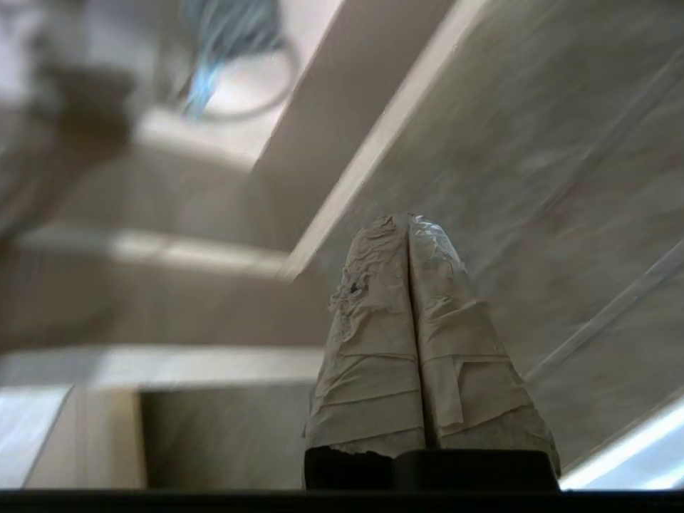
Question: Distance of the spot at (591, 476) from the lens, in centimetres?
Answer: Roughly 29.5 cm.

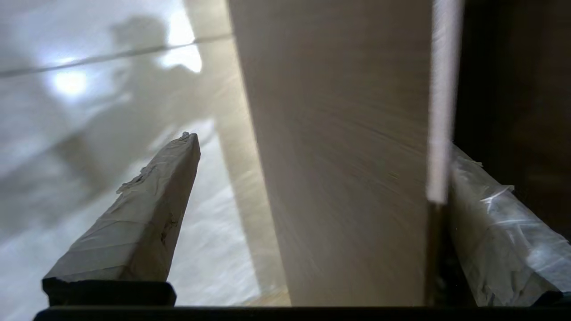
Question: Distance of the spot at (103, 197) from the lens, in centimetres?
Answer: Roughly 49.2 cm.

